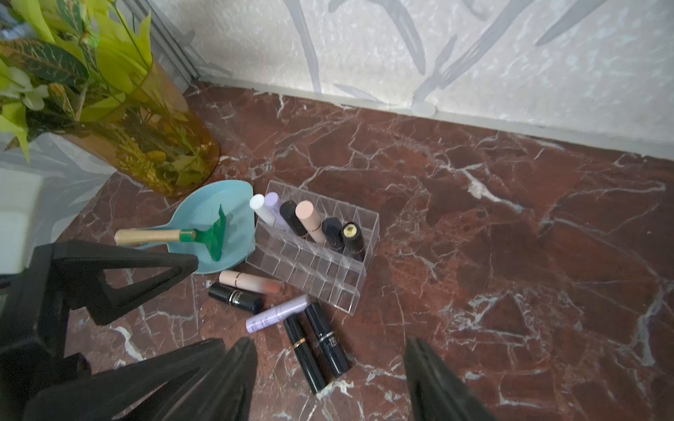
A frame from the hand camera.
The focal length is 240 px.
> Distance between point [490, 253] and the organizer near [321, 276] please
20.5 centimeters
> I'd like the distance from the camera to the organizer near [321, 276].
30.5 centimeters
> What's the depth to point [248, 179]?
41.6 centimeters
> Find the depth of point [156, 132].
37.0 centimeters
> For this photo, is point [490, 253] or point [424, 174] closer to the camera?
Point [490, 253]
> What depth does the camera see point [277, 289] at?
30.5 centimeters
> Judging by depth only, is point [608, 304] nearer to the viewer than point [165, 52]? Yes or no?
Yes
